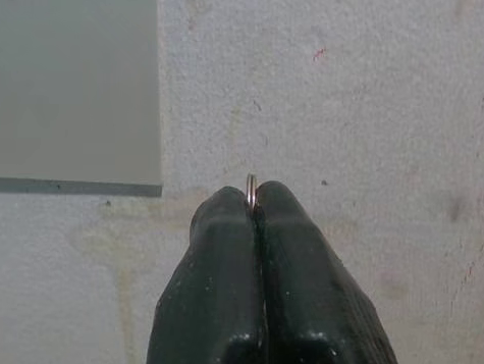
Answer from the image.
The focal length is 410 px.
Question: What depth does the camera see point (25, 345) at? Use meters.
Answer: 0.292 m

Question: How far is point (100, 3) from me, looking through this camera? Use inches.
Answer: 7.9 in

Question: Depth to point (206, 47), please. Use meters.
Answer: 0.210 m

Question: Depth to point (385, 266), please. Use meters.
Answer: 0.250 m

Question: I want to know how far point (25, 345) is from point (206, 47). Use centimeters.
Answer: 25.1 cm

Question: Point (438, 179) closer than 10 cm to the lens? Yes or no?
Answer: no

